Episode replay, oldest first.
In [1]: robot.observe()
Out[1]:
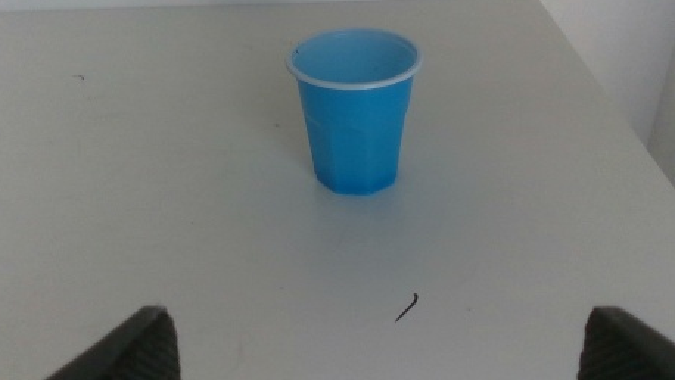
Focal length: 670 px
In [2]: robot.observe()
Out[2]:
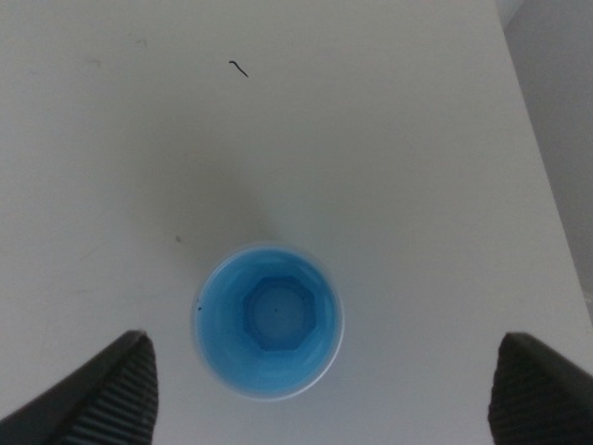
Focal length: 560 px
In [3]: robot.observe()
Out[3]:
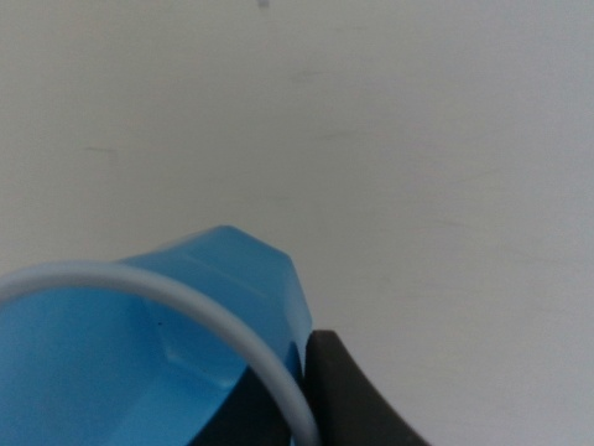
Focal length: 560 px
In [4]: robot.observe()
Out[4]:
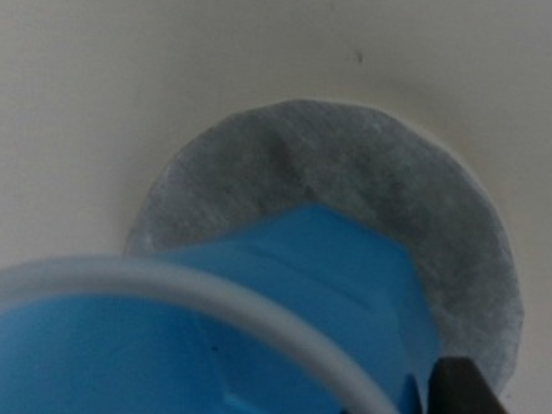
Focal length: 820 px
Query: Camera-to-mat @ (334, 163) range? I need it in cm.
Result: Looks like 17.1 centimeters.
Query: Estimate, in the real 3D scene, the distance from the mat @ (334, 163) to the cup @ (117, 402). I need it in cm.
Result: Around 6.3 centimeters.
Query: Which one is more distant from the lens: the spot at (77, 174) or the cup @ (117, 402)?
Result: The spot at (77, 174) is the more distant one.
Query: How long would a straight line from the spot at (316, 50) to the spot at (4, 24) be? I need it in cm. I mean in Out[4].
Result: Looks like 7.5 centimeters.
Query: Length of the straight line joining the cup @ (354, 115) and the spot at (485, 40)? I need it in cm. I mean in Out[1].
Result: Approximately 24.9 centimeters.
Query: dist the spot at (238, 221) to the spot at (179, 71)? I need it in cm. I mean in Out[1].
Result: 19.7 centimeters or so.
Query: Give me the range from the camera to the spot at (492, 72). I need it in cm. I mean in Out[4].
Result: I'd estimate 16.0 centimeters.
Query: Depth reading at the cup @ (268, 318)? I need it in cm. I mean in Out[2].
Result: Somewhere near 34.1 centimeters.
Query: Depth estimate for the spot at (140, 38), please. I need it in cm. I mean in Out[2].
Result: Close to 37.6 centimeters.
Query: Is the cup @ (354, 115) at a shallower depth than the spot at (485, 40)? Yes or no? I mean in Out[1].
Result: Yes
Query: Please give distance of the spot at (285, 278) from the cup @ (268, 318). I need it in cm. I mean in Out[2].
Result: Roughly 2.7 centimeters.
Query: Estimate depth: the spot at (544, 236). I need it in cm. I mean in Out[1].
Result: About 34.6 centimeters from the camera.
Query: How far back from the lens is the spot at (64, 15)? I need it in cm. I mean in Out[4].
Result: That's 19.2 centimeters.
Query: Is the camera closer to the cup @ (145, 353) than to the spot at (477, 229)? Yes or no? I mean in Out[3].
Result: Yes
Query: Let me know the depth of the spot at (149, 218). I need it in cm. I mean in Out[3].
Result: About 27.0 centimeters.
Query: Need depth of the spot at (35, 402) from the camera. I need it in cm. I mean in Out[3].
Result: Looks like 12.9 centimeters.
